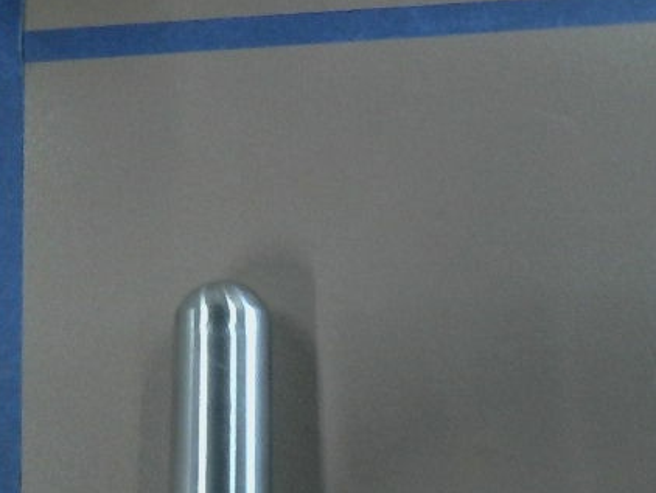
est. distance the surface at (355, 419) to the surface at (650, 461): 77 mm
line length the surface at (425, 392) to the surface at (67, 431): 94 mm
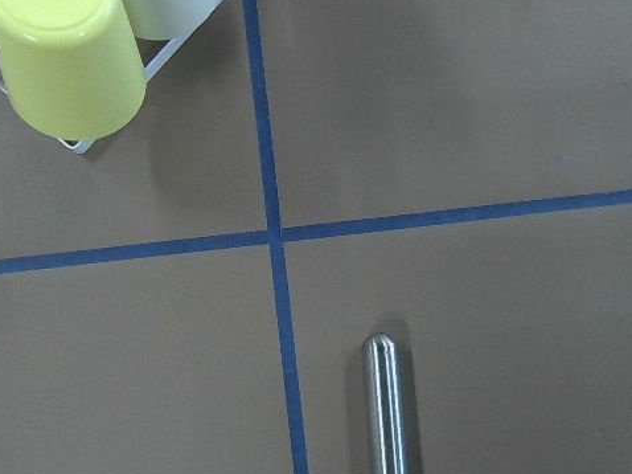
est. distance the surface at (263, 293) to the surface at (82, 430): 152 mm
line length the surface at (622, 4) to the surface at (479, 193): 173 mm
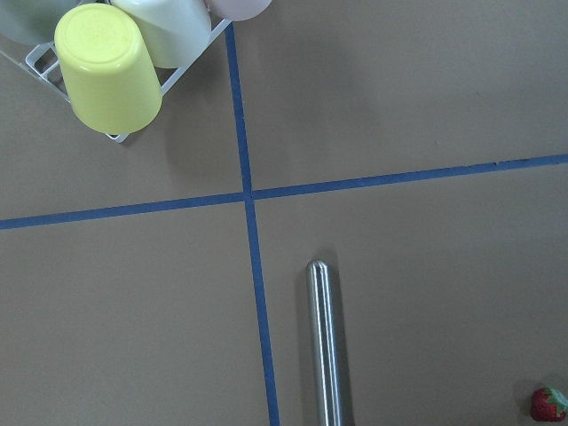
est. distance the surface at (256, 31) to the surface at (430, 251): 299 mm
line length the surface at (90, 186) to the surface at (510, 412): 490 mm
